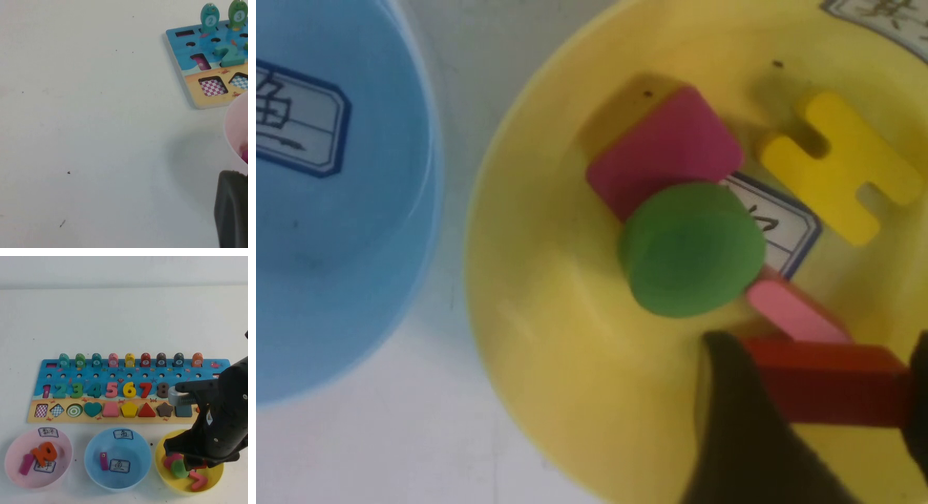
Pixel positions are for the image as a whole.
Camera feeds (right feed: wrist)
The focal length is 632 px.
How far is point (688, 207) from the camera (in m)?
0.143
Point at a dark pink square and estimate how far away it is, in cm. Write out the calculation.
Position in the image: (660, 151)
Endpoints: (609, 207), (720, 118)
Apparent size = sqrt((720 - 609)**2 + (207 - 118)**2) = 142 px
Physical size ~ 3.3 cm
Depth = focal length * physical size / apparent size = 632 * 3.3 / 142 = 14.7 cm
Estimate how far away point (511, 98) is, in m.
0.161
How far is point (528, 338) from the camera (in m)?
0.147
